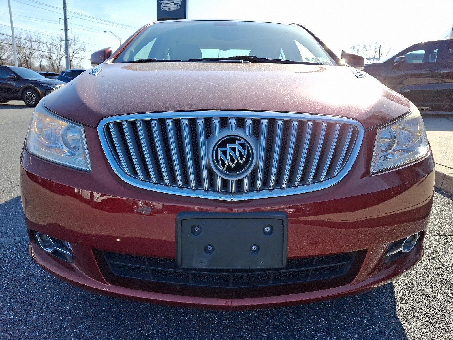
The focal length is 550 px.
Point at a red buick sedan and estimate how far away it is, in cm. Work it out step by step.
Pixel: (226, 169)
Endpoints: (20, 169), (432, 172)
Apparent span = √((432 − 20)² + (172 − 169)²) = 412 px
Physical span ≈ 177.5 cm
Distance from the camera = focal length × physical span ÷ apparent span = 550 × 177.5 ÷ 412 = 237.0 cm
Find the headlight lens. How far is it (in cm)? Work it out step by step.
Pixel: (57, 140)
Endpoints: (31, 119), (89, 166)
Apparent span = √((89 − 31)² + (166 − 119)²) = 75 px
Physical span ≈ 33.4 cm
Distance from the camera = focal length × physical span ÷ apparent span = 550 × 33.4 ÷ 75 = 244.9 cm
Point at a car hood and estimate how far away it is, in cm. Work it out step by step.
Pixel: (226, 89)
Endpoints: (49, 95), (408, 103)
Apparent span = √((408 − 49)² + (103 − 95)²) = 359 px
Physical span ≈ 169.6 cm
Distance from the camera = focal length × physical span ÷ apparent span = 550 × 169.6 ÷ 359 = 259.8 cm
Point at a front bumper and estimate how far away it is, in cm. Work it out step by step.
Pixel: (156, 212)
Endpoints: (27, 225), (423, 228)
Apparent span = √((423 − 27)² + (228 − 225)²) = 396 px
Physical span ≈ 168.6 cm
Distance from the camera = focal length × physical span ÷ apparent span = 550 × 168.6 ÷ 396 = 234.2 cm
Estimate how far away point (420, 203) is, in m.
2.46
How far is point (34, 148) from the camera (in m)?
2.50
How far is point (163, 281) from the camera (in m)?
2.37
